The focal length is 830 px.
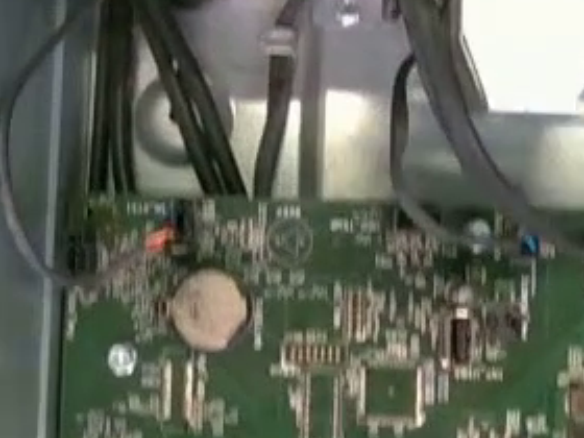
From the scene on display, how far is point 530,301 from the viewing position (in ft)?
0.715

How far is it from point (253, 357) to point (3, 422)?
0.064 m

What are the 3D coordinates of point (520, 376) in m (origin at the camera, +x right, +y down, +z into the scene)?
(0.061, 0.042, 0.217)

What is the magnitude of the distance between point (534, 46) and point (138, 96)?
13.5cm

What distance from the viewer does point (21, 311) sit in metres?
0.205

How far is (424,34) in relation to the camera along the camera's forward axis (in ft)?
0.498

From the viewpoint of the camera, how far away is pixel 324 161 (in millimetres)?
238

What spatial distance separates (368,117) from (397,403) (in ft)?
0.265

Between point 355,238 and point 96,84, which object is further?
point 96,84

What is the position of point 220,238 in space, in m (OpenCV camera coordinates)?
(-0.019, 0.005, 0.225)

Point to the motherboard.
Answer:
[388,384]

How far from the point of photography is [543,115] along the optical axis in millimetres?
145

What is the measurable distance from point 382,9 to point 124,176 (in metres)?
0.088

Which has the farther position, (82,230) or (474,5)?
(82,230)

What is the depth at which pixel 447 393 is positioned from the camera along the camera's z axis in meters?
0.218

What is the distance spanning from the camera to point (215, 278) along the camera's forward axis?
0.218 metres

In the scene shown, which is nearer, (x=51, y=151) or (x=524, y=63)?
(x=524, y=63)

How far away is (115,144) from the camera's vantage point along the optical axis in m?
0.242
